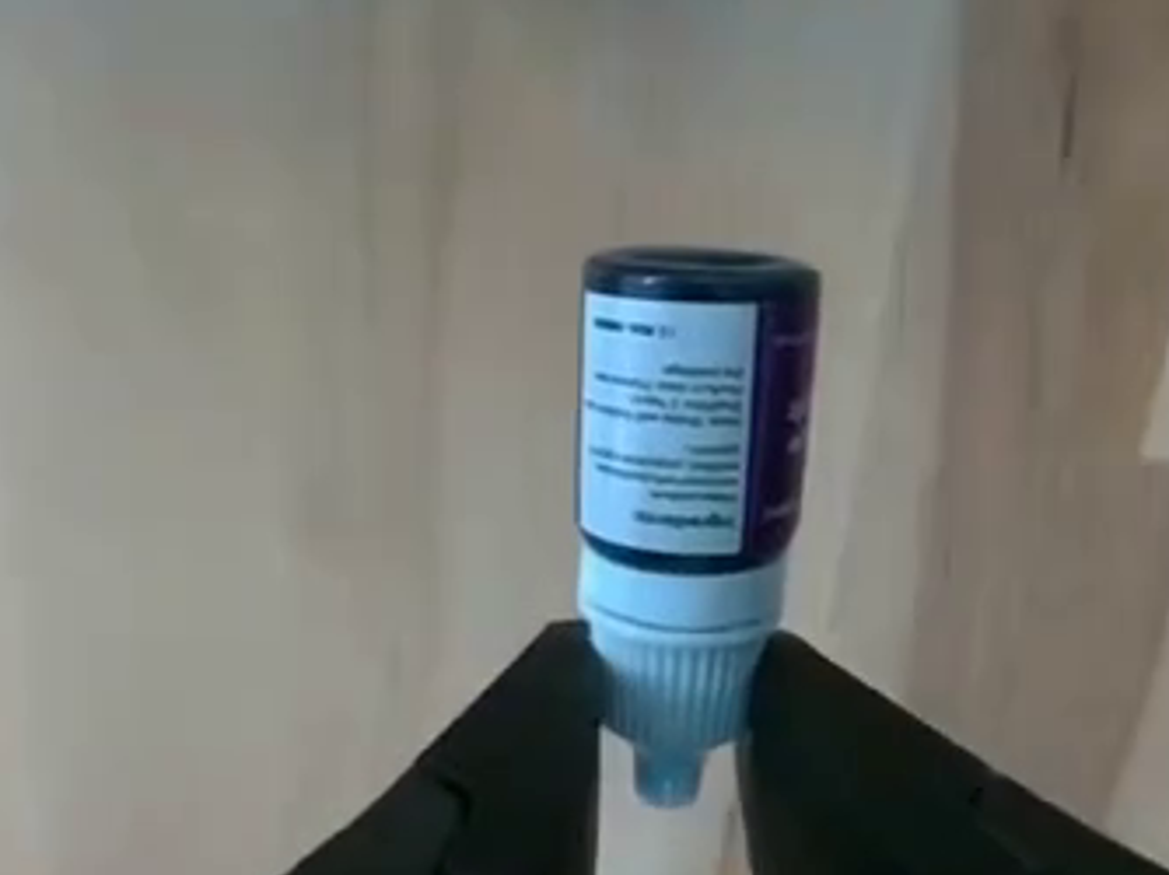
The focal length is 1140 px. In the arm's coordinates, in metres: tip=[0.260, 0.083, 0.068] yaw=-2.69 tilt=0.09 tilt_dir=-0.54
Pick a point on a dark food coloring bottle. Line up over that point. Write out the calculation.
Dark food coloring bottle: at (691, 449)
Going straight down, the gripper lands at: (690, 687)
Error right in the image ≈ -0.002 m
Error up in the image ≈ 0.029 m
Image right, in the arm's axes = (cos(yaw), sin(yaw)) = (cos(-2.69), sin(-2.69)) = (-0.900, -0.436)
Image up, in the arm's axes = (-sin(yaw), cos(yaw)) = (0.436, -0.900)
Move = error right * image right + error up * image up = -0.002 * (-0.900, -0.436) + 0.029 * (0.436, -0.900) = (0.014, -0.025) m
Goal = tip + move = (0.260, 0.083) + (0.014, -0.025) = (0.274, 0.058) m
Length of the move = sqrt(0.014^2 + (-0.025)^2) = 0.029 m
Lined up before the move (within 0.02 m)? 0.029 >= 0.02, so no
